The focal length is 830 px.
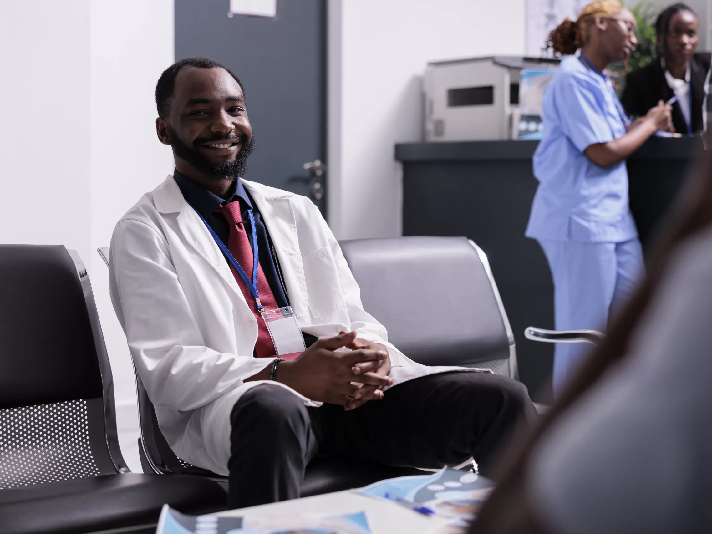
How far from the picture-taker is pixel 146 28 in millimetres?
3125

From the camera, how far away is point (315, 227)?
1839 mm

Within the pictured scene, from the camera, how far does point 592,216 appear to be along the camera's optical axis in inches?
108

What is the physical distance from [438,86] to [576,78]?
48.4 inches

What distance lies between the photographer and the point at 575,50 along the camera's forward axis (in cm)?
298

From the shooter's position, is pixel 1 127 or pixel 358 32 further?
pixel 358 32

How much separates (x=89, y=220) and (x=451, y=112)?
5.80 feet

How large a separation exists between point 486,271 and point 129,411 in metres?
1.64

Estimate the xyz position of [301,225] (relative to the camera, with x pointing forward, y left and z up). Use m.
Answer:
(1.84, 0.12, 0.09)

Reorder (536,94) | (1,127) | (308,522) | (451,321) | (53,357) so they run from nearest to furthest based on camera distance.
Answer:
(308,522)
(53,357)
(451,321)
(1,127)
(536,94)

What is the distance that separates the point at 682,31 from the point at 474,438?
247 centimetres

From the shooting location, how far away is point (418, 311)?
192cm

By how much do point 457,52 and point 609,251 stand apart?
1.74 meters

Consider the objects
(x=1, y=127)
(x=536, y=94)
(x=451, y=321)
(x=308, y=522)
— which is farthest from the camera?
(x=536, y=94)

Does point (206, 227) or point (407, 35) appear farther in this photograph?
point (407, 35)

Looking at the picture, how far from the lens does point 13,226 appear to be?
2.70m

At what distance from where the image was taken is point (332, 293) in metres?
1.75

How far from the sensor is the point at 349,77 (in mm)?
3815

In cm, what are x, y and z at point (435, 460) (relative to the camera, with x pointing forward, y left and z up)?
(155, -15, -36)

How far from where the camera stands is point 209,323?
61.5 inches

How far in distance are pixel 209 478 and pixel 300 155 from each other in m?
2.49

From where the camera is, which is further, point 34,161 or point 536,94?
point 536,94

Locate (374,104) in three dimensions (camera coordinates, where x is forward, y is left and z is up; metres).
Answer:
(3.90, -0.09, 0.76)
